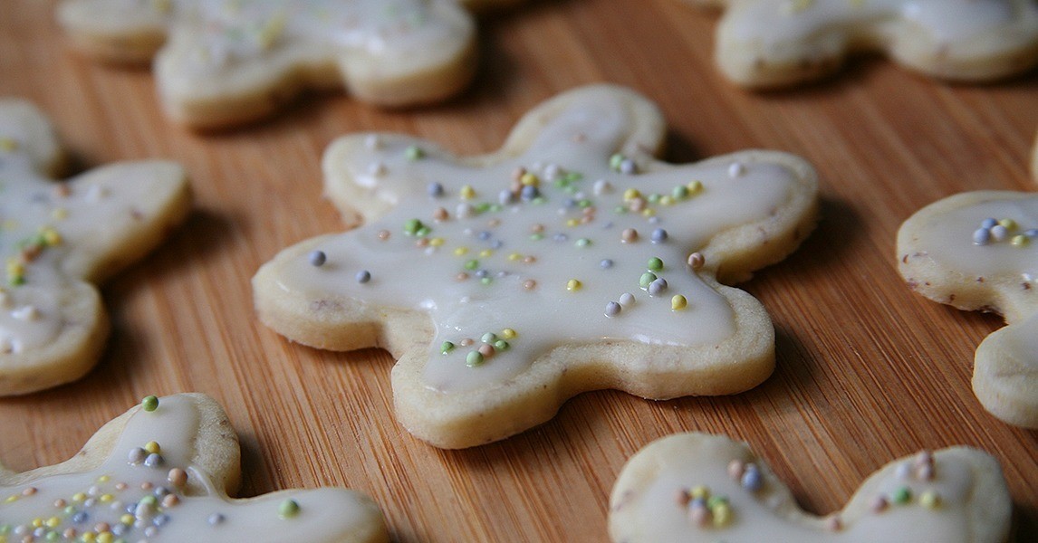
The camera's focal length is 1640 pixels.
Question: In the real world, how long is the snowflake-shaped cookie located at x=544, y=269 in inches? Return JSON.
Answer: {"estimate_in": 2.6}

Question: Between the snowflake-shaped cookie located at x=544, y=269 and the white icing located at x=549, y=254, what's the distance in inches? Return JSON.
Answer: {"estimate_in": 0.1}

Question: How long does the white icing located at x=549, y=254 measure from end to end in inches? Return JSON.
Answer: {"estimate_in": 2.4}

